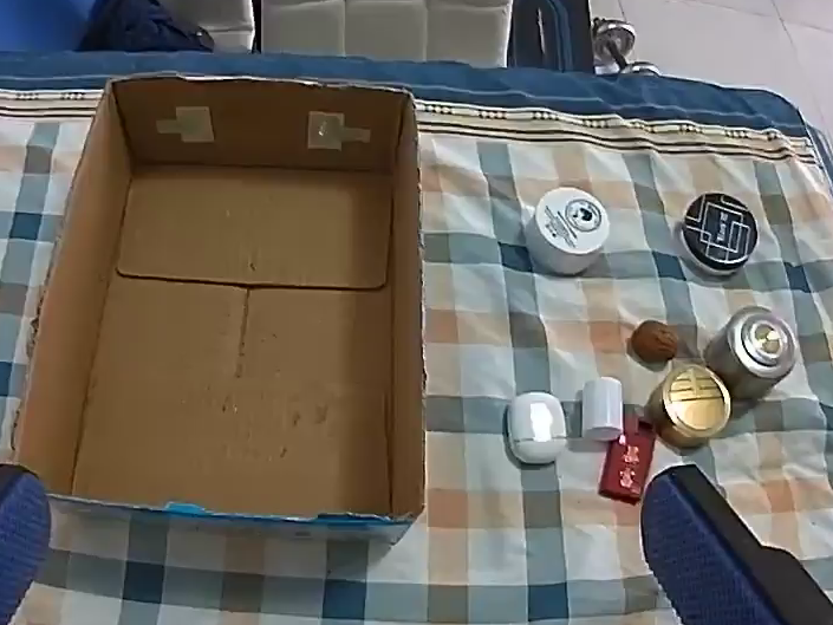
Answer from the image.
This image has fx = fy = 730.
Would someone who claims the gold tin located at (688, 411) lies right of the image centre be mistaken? No.
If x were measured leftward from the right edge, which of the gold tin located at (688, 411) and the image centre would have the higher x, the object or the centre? The centre.
